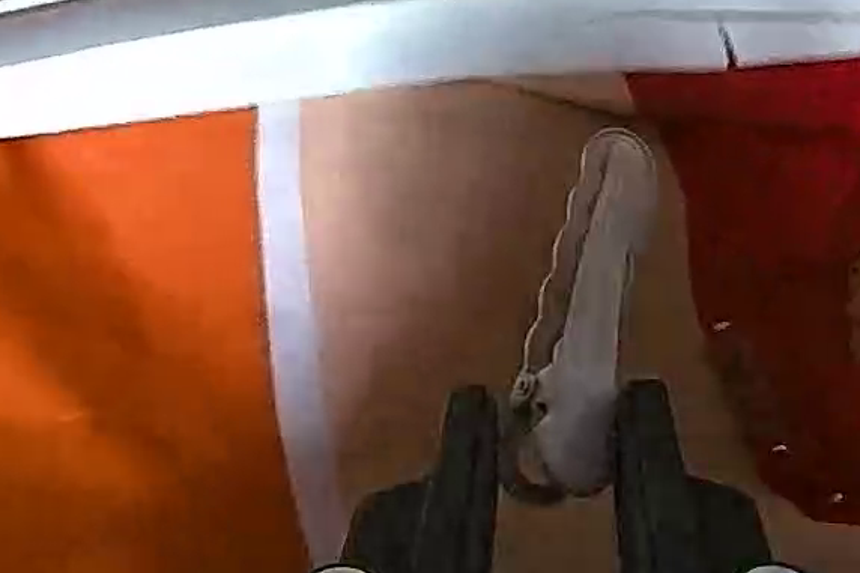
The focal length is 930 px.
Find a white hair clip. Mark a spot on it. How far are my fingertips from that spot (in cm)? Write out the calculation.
Where the fingertips would meet: pixel (543, 414), depth ≈ 13.1 cm
White hair clip: pixel (594, 283), depth ≈ 13.4 cm
Ahead = object depth − fingertip depth = 13.4 − 13.1 = 0.3 cm
Right of the fingertips ≈ 0.7 cm
Down from the fingertips ≈ -1.9 cm
Straight-line distance = √(ahead² + right² + down²) = √(0.3² + 0.7² + (-1.9)²) = 2.0 cm
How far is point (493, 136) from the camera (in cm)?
18.0
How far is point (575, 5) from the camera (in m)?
0.188
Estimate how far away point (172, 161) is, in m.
0.168
